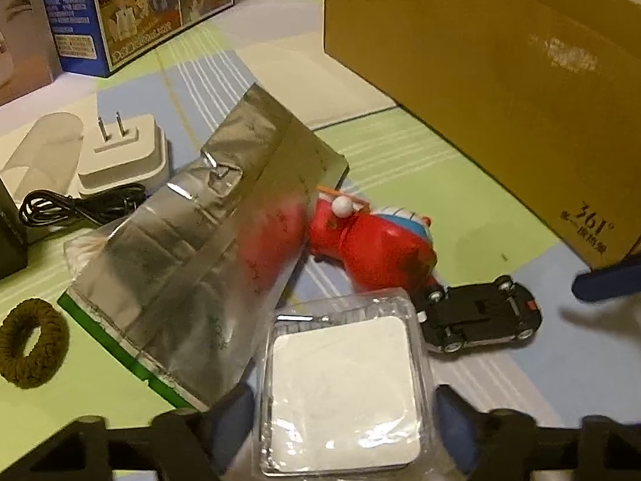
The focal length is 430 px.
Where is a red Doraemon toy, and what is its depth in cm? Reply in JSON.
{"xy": [383, 248], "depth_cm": 18.9}
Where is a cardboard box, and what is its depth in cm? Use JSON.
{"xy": [570, 91], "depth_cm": 19.6}
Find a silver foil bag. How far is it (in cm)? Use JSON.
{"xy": [184, 285], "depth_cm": 16.9}
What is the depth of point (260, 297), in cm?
19.9
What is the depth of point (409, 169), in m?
0.288
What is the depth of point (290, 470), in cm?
13.7
